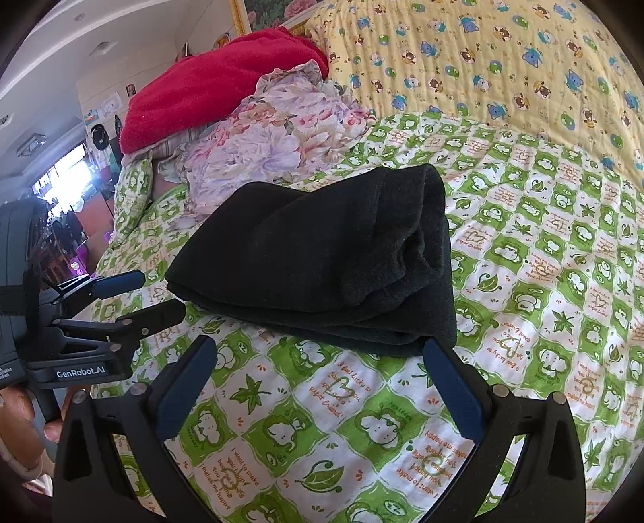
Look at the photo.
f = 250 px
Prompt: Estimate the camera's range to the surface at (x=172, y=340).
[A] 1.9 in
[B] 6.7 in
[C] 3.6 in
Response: B

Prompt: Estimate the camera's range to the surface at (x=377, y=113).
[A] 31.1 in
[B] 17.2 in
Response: B

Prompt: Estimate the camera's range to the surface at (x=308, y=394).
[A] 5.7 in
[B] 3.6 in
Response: A

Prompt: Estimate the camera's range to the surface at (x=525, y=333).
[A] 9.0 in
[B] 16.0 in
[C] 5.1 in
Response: C

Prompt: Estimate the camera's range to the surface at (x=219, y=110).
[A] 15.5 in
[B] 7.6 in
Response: A

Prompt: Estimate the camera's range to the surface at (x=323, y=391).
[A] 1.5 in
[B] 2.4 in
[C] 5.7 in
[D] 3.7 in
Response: C

